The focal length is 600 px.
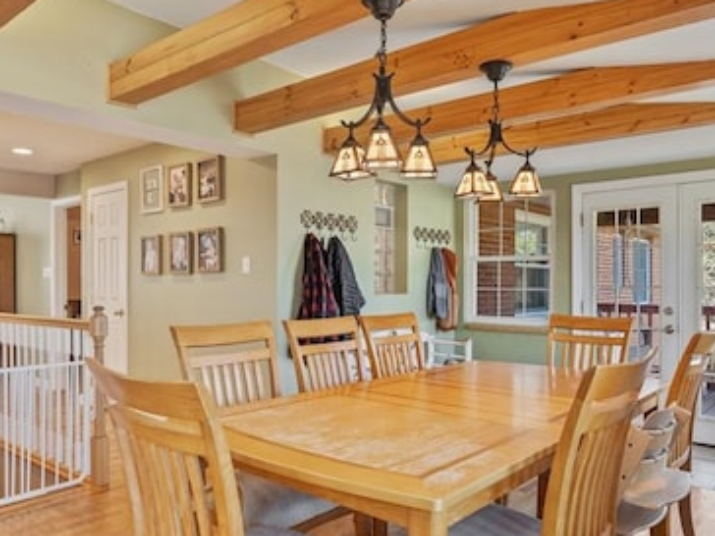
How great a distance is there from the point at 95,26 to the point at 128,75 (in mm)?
281

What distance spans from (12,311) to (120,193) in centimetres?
278

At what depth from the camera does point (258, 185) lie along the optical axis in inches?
160

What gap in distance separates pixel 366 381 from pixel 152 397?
1.54m

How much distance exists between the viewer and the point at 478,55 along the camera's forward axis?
2.68m

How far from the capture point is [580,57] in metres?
3.03

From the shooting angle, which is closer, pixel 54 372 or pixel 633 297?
pixel 54 372

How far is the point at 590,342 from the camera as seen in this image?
319cm

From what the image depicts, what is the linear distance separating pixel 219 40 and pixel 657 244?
371 centimetres

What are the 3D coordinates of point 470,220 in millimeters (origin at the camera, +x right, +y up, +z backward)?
(1079, 441, -5788)

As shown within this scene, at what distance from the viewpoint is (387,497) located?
4.15 feet

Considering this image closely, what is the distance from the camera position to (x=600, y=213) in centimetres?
503

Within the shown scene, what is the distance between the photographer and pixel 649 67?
3.00 m

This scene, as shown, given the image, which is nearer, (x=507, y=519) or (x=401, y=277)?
(x=507, y=519)

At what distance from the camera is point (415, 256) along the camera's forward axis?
527 cm

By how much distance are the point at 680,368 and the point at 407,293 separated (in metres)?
3.16

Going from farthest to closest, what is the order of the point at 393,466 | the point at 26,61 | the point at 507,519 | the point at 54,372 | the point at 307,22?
1. the point at 54,372
2. the point at 26,61
3. the point at 307,22
4. the point at 507,519
5. the point at 393,466

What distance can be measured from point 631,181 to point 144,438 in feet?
15.0

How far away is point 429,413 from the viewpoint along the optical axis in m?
2.00

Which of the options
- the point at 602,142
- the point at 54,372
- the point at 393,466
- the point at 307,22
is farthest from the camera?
the point at 602,142

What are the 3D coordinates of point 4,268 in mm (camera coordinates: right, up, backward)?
(-4110, -11, -7023)

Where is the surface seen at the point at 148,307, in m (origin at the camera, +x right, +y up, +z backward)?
(-1.74, -0.33, -5.00)

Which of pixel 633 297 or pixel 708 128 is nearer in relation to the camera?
pixel 708 128
